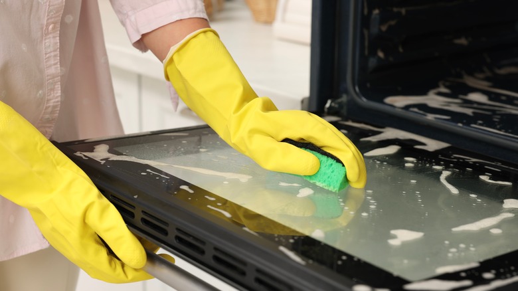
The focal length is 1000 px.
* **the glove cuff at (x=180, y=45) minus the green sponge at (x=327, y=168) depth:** 19.1 cm.
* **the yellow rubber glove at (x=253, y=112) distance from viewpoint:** 118.6 cm.
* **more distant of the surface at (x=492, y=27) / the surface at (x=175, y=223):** The surface at (x=492, y=27).
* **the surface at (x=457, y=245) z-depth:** 95.5 cm.
